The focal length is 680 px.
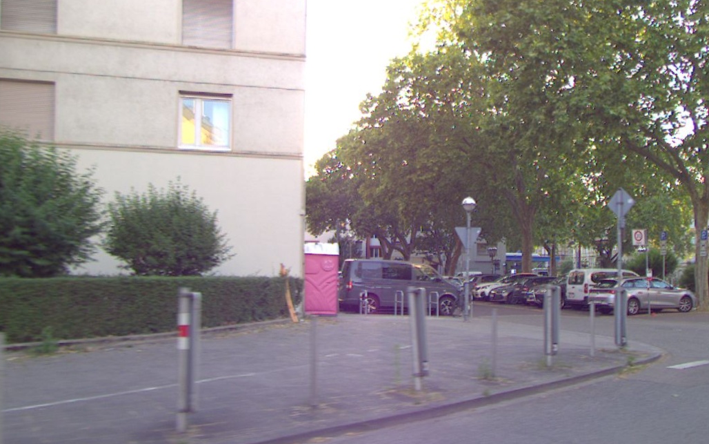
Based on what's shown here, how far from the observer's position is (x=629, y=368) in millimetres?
9725

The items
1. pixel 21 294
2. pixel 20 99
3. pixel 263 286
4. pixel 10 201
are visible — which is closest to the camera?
pixel 21 294

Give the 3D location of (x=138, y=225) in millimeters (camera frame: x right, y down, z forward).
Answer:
(-4658, 83, 14749)

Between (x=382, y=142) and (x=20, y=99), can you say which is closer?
(x=20, y=99)

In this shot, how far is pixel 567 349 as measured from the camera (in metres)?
11.3

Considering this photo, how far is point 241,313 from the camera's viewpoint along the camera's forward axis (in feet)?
48.7

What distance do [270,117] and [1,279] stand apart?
12221 millimetres

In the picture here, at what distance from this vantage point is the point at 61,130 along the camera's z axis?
787 inches

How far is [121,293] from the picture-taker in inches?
461

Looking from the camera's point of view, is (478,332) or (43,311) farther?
(478,332)

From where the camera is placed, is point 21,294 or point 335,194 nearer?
point 21,294

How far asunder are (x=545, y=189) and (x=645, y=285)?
59.5 ft

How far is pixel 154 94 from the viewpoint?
20.6 metres

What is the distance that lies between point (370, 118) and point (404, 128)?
8.99 metres

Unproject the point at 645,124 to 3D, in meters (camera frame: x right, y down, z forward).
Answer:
(11.91, -3.81, 27.78)

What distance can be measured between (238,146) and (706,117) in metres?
20.9

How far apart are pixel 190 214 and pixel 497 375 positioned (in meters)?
9.08

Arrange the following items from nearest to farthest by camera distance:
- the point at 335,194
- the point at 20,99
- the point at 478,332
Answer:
the point at 478,332, the point at 20,99, the point at 335,194

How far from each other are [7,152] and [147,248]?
12.5ft

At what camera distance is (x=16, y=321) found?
33.9ft

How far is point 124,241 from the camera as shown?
14517 mm

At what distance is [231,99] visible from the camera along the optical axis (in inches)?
832

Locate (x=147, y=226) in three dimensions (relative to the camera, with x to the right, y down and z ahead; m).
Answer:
(-4.49, 0.09, 14.88)
